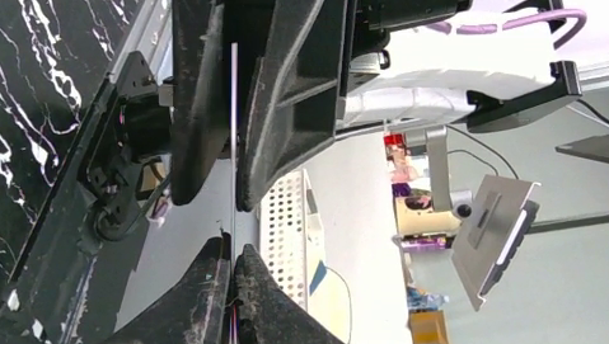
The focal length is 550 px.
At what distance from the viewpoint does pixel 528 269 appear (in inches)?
130.29

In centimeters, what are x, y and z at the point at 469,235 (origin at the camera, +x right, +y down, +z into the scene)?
(27.8, 10.9, 97.3)

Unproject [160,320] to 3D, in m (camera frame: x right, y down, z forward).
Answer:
(-0.023, 0.024, 0.085)

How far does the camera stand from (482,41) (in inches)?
17.07

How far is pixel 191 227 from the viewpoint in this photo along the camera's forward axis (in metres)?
0.659

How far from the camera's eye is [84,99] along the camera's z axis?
473 mm

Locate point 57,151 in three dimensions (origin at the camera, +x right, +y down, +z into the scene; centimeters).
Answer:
(-19.6, -1.6, 41.7)

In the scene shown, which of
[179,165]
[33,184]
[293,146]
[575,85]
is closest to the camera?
[179,165]

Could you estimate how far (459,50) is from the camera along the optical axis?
42.3 centimetres

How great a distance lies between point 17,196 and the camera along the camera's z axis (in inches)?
14.16

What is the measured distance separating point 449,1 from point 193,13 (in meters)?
0.156

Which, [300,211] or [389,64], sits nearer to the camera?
[389,64]

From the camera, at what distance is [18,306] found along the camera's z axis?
34.3 cm

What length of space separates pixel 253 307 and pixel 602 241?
3705 millimetres

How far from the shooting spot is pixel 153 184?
0.558 metres

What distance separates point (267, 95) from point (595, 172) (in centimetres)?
384.2

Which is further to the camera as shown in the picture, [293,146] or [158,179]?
[158,179]

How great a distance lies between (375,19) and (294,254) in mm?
652

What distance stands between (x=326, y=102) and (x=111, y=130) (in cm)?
33.0

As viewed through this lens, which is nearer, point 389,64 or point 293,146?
point 293,146

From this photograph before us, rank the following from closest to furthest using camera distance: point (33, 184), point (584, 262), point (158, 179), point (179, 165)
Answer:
point (179, 165)
point (33, 184)
point (158, 179)
point (584, 262)

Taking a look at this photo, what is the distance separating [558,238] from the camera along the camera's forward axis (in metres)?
3.397

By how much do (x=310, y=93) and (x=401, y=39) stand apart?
0.208 metres
